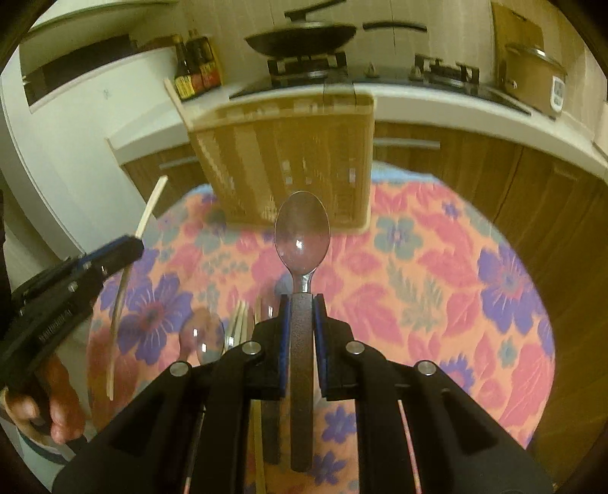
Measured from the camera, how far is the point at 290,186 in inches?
8.98

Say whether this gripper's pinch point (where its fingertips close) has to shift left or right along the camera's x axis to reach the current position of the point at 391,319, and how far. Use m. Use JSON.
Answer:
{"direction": "right", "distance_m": 0.079}

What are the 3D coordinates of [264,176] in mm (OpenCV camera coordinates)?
(-39, -70, 224)

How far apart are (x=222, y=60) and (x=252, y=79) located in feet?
0.722

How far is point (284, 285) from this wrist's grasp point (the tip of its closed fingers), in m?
0.106

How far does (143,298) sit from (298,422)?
255mm

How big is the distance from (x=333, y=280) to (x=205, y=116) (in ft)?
0.768

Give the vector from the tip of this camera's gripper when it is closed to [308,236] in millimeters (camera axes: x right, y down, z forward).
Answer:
(2, -43, 7)

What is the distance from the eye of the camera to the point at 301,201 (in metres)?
0.142

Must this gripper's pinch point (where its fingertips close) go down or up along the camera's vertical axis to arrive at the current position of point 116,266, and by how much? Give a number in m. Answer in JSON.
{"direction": "up", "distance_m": 0.024}

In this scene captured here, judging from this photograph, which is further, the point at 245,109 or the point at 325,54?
the point at 325,54

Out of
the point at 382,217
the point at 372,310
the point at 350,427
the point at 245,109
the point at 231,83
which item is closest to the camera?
the point at 350,427

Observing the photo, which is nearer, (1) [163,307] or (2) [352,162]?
(2) [352,162]

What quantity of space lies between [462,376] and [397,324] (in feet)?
0.271

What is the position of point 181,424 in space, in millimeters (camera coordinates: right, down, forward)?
(-35, 51, 46)

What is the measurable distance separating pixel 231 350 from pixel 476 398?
0.208 m

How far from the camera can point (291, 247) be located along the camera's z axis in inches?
5.28

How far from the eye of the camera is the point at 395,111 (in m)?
0.322

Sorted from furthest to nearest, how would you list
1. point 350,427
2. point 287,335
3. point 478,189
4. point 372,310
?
point 478,189 > point 372,310 > point 350,427 > point 287,335

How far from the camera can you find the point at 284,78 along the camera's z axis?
491 mm

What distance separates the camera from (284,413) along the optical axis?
0.506 ft

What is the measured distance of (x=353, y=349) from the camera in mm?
76

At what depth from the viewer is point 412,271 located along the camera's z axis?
8.75 inches

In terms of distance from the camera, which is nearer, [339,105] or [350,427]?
[350,427]

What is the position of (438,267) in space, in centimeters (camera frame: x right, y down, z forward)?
(14.4, 2.2, 21.9)

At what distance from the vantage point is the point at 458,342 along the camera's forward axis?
0.545ft

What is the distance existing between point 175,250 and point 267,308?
16.8 centimetres
